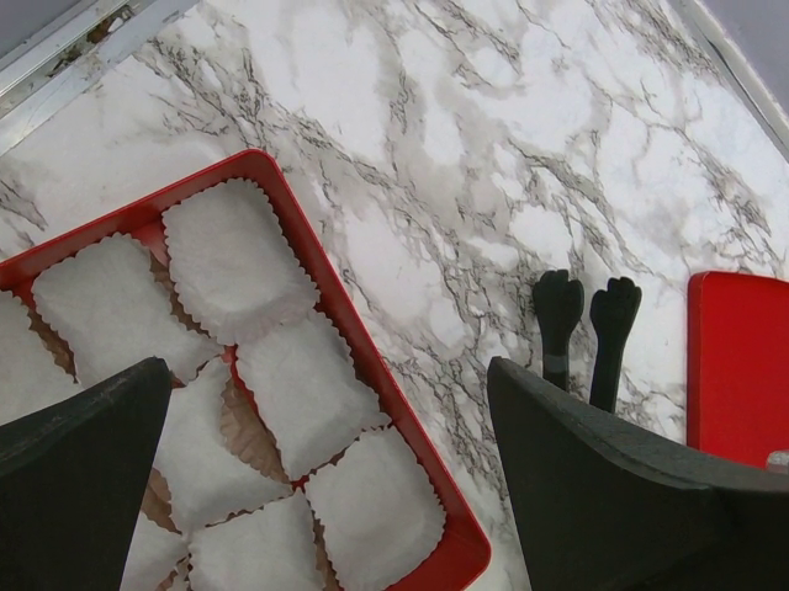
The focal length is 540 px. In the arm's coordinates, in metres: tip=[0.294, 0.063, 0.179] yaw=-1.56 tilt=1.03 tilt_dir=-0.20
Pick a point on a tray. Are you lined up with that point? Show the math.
Tray: at (457, 560)
Where the gripper would land if lowered straight down: (244, 369)
Error right in the picture ≈ 0.117 m
Error up in the picture ≈ -0.105 m
Picture right, in the arm's axes = (cos(yaw), sin(yaw)) = (cos(-1.56), sin(-1.56)) = (0.011, -1.000)
Picture up, in the arm's axes = (-sin(yaw), cos(yaw)) = (1.000, 0.011)
Move = error right × picture right + error up × picture up = 0.117 × (0.011, -1.000) + (-0.105) × (1.000, 0.011) = (-0.104, -0.118) m
Goal = tip + move = (0.294, 0.063) + (-0.104, -0.118) = (0.190, -0.055) m
Length of the move = √((-0.104)² + (-0.118)²) = 0.157 m
Lined up (within 0.02 m)? 0.157 ≥ 0.02, so no
